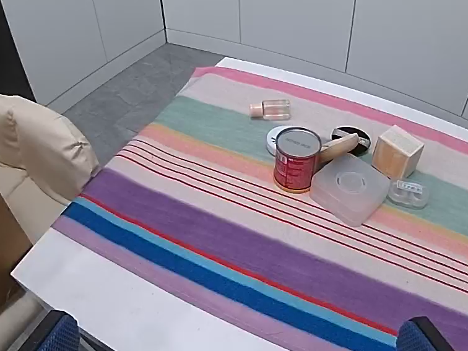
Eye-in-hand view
Operator: If you covered the half of the photo that does show the tan box at 396,150, which half would stay visible, right or left?
Robot: Left
Operator: Would you advise leaving a bigger empty area for the red can at 296,145 than for the striped cloth at 190,209 on a desk?
Robot: No
